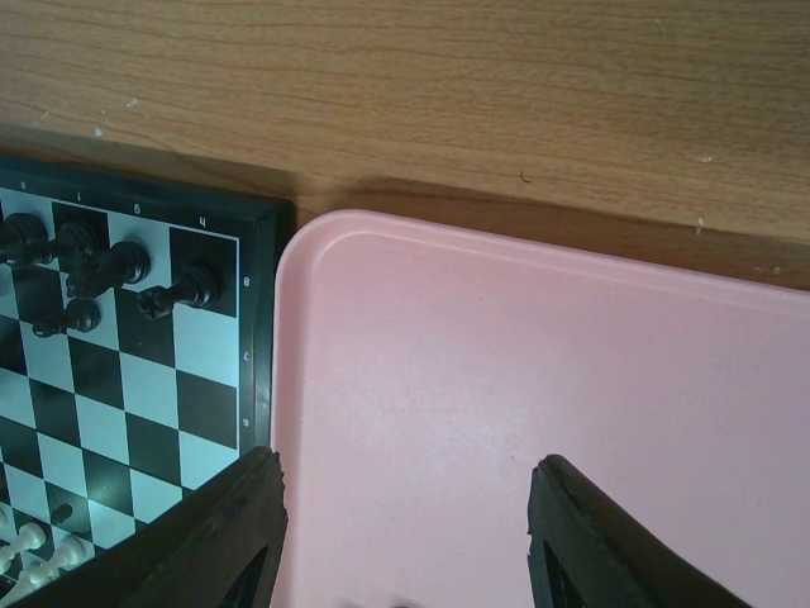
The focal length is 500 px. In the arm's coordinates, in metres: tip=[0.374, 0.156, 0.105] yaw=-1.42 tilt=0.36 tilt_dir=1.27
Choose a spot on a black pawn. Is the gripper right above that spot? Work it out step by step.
Black pawn: pixel (195, 290)
Going straight down, the gripper lands at: (495, 329)
Gap right in the picture ~ -0.110 m
Gap up in the picture ~ 0.011 m
Picture right, in the arm's axes = (cos(yaw), sin(yaw)) = (cos(-1.42), sin(-1.42)) = (0.150, -0.989)
Picture up, in the arm's axes = (-sin(yaw), cos(yaw)) = (0.989, 0.150)
Move = gap right * picture right + gap up * picture up = -0.110 * (0.150, -0.989) + 0.011 * (0.989, 0.150) = (-0.006, 0.110) m
Target = tip + move = (0.374, 0.156) + (-0.006, 0.110) = (0.368, 0.266) m
Distance to move = sqrt((-0.006)**2 + 0.110**2) = 0.110 m
Lined up (within 0.02 m)? 0.110 >= 0.02, so no
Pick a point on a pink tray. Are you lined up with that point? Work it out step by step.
Pink tray: pixel (448, 355)
Going straight down, the gripper lands at: (495, 329)
Gap right in the picture ~ -0.016 m
Gap up in the picture ~ -0.012 m
Picture right, in the arm's axes = (cos(yaw), sin(yaw)) = (cos(-1.42), sin(-1.42)) = (0.150, -0.989)
Picture up, in the arm's axes = (-sin(yaw), cos(yaw)) = (0.989, 0.150)
Move = gap right * picture right + gap up * picture up = -0.016 * (0.150, -0.989) + (-0.012) * (0.989, 0.150) = (-0.014, 0.014) m
Target = tip + move = (0.374, 0.156) + (-0.014, 0.014) = (0.360, 0.170) m
Distance to move = sqrt((-0.014)**2 + 0.014**2) = 0.01980 m
Lined up (within 0.02 m)? 0.01980 < 0.02, so yes
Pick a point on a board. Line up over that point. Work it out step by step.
Board: pixel (124, 412)
Going straight down, the gripper lands at: (495, 329)
Gap right in the picture ~ -0.171 m
Gap up in the picture ~ -0.057 m
Picture right, in the arm's axes = (cos(yaw), sin(yaw)) = (cos(-1.42), sin(-1.42)) = (0.150, -0.989)
Picture up, in the arm's axes = (-sin(yaw), cos(yaw)) = (0.989, 0.150)
Move = gap right * picture right + gap up * picture up = -0.171 * (0.150, -0.989) + (-0.057) * (0.989, 0.150) = (-0.082, 0.161) m
Target = tip + move = (0.374, 0.156) + (-0.082, 0.161) = (0.292, 0.317) m
Distance to move = sqrt((-0.082)**2 + 0.161**2) = 0.181 m
Lined up before the move (within 0.02 m)? 0.181 >= 0.02, so no
